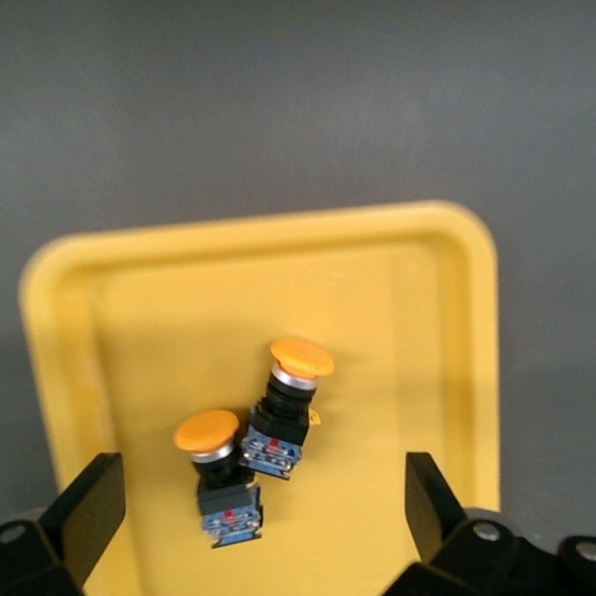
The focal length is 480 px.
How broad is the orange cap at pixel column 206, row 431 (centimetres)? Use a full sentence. The orange cap at pixel column 206, row 431 has a width of 3.9 cm.
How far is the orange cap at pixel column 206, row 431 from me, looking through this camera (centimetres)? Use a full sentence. The distance from the camera to the orange cap at pixel column 206, row 431 is 28.6 cm.
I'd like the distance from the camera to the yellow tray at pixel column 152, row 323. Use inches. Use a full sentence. The z-distance from the camera to the yellow tray at pixel column 152, row 323 is 11.8 in.
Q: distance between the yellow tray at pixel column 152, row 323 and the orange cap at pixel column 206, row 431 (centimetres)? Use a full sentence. The 3D distance between the yellow tray at pixel column 152, row 323 and the orange cap at pixel column 206, row 431 comes to 7.5 cm.
